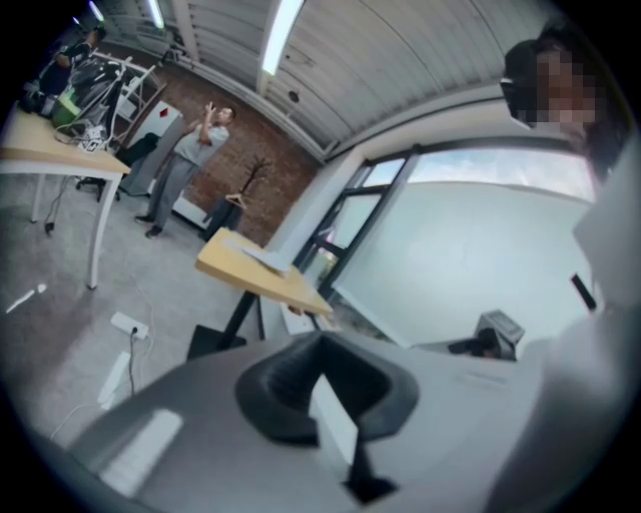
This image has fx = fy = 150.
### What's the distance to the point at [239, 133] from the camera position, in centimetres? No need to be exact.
199 centimetres.

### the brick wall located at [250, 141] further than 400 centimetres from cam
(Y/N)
N.

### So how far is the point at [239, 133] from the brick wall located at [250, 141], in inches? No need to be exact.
10 inches.

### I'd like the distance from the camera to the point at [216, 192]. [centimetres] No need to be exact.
216 centimetres.

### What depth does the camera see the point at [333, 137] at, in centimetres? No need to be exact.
227 centimetres.

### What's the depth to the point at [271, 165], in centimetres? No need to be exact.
237 centimetres.

